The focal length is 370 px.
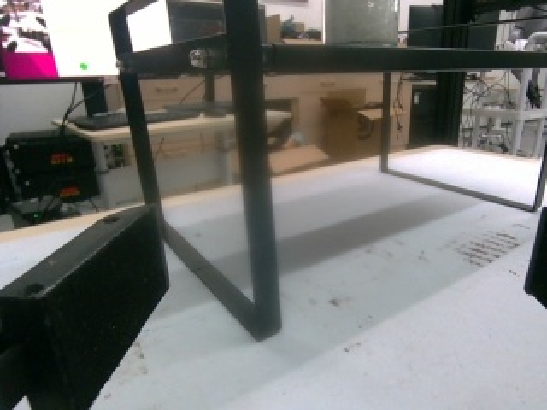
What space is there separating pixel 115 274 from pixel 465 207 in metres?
0.377

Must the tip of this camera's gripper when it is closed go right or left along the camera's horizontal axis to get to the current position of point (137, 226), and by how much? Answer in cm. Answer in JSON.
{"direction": "left", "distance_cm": 4.8}

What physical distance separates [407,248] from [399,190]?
0.153 metres

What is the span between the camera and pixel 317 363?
182mm

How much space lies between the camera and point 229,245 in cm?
31.5

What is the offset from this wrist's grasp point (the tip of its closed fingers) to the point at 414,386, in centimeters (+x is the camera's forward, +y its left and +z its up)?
(5.2, -4.4, -7.6)

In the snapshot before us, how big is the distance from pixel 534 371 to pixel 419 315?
0.202 feet

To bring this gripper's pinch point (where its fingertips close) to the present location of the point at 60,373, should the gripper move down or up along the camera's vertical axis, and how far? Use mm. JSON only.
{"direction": "down", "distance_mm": 17}

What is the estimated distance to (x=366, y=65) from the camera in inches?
7.68

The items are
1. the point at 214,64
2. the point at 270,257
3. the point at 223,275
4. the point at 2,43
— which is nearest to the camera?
the point at 214,64

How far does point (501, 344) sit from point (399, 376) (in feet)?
0.206

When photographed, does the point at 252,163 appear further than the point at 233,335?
No

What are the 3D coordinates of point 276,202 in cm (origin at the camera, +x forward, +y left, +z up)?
(41.0, -0.4, 0.3)

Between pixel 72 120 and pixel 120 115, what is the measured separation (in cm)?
16.4

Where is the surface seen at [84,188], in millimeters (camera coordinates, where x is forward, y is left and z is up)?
(2600, 1254, 109)

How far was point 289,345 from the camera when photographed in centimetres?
19.5

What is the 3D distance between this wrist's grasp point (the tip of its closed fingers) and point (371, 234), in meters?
0.218

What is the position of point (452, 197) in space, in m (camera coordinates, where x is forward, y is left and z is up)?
(0.401, -0.201, 0.009)

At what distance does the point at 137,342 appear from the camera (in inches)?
8.16

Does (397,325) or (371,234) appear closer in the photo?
(397,325)

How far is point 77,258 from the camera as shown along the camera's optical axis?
0.210 ft

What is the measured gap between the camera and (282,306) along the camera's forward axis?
0.751 ft

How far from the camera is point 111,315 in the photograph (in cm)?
6.9

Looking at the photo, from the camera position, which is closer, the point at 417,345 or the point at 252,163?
the point at 252,163

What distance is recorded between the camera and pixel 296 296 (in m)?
0.239

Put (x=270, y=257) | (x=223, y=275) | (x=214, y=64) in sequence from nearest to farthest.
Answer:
(x=214, y=64) → (x=270, y=257) → (x=223, y=275)

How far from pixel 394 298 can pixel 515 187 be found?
310mm
